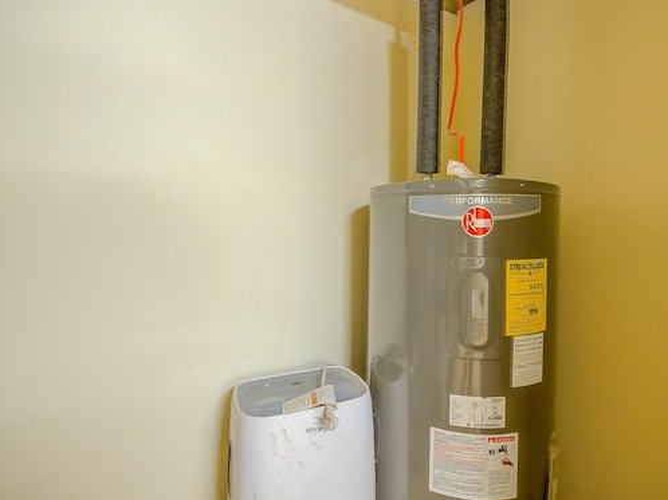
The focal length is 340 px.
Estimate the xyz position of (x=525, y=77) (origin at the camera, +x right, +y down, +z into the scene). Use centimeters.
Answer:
(68, -61, 113)

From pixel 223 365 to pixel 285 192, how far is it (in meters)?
0.51

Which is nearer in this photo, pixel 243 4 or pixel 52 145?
pixel 52 145

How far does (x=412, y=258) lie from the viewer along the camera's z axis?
0.79m

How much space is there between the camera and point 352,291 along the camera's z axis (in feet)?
3.78

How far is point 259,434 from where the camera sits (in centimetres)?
78

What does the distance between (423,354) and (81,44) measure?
3.38 ft

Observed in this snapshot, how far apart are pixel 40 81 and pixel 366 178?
84cm

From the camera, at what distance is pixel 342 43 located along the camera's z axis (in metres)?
1.09

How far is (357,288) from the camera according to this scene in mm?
1159

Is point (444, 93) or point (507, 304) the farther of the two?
point (444, 93)

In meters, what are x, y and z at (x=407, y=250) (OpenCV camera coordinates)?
(0.18, 0.00, 0.80)

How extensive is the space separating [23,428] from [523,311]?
1095 mm

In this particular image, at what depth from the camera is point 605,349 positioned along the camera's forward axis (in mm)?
960

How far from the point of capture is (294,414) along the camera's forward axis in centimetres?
79

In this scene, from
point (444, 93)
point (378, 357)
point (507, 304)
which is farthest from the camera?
point (444, 93)

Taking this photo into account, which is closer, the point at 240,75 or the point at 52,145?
the point at 52,145

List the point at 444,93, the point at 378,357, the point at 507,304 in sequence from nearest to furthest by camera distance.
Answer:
the point at 507,304 → the point at 378,357 → the point at 444,93

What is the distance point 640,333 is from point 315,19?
131 centimetres

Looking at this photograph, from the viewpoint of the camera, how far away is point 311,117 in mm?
1060

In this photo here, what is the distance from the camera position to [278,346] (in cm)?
105

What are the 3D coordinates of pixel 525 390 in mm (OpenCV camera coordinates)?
(427, 311, 745)

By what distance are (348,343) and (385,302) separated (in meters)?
0.35
